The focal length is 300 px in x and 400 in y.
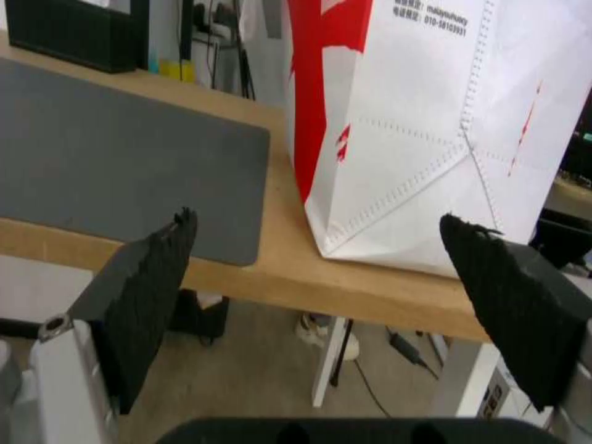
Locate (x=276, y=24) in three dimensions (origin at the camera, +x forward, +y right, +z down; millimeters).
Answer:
(1935, -130, -960)

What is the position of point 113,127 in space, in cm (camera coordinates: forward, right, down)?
(40.2, -24.7, -9.5)

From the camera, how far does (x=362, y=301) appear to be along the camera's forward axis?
25.2 centimetres

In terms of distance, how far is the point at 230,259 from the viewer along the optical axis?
0.24 metres

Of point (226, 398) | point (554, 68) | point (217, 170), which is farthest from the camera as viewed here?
point (226, 398)

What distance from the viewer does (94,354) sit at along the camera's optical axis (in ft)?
0.22

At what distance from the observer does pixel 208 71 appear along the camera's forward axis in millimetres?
1824

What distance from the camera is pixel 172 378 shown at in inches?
41.96

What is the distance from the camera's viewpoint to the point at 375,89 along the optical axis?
0.23 metres

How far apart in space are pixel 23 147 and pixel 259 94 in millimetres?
2722

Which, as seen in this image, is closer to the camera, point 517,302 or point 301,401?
point 517,302

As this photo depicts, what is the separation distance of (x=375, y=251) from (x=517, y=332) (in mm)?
179

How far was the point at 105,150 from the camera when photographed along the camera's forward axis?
0.34 metres

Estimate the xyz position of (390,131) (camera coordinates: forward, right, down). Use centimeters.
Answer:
(23.6, 7.4, -5.3)

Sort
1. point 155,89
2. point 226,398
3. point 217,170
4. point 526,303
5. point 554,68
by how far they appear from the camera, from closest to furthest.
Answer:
point 526,303 → point 554,68 → point 217,170 → point 155,89 → point 226,398

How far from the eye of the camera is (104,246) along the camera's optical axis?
228mm

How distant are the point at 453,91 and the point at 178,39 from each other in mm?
1256

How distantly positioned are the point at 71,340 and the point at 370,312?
226 mm

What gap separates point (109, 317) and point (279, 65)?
295.3cm

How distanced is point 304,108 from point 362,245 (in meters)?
0.11

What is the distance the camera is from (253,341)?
128.4 cm

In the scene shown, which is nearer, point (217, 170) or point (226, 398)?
point (217, 170)

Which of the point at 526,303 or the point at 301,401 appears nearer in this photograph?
the point at 526,303
